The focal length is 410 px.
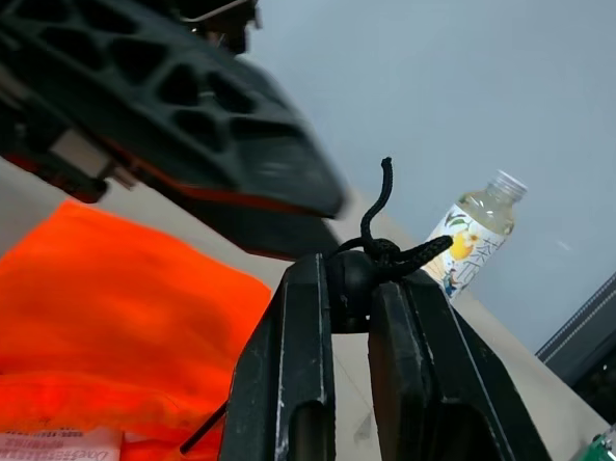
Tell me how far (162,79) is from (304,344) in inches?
2.08

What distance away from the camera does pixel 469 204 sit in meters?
0.441

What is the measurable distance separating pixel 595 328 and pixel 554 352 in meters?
0.073

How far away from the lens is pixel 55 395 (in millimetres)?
140

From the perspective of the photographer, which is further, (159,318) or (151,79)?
(159,318)

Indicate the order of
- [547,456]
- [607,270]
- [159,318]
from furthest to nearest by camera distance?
[607,270]
[159,318]
[547,456]

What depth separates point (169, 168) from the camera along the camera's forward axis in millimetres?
74

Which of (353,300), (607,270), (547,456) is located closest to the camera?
(547,456)

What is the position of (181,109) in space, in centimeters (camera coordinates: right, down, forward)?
(-2.3, -2.2, 7.3)

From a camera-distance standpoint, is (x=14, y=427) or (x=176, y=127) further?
(x=14, y=427)

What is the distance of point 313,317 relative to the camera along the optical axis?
0.228ft

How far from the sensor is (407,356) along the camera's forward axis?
65 mm

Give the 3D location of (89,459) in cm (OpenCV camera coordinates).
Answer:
(-7.8, 8.3, 14.4)

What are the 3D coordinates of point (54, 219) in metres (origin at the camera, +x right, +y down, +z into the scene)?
(-0.149, -0.006, 0.238)

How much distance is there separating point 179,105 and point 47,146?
1.72 inches

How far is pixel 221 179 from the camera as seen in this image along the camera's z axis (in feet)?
0.238

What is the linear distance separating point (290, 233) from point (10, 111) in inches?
2.68

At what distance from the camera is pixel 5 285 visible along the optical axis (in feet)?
0.606

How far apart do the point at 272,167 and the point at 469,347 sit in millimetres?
46

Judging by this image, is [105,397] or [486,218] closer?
[105,397]

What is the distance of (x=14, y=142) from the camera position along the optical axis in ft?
0.321

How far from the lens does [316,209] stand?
0.272 feet
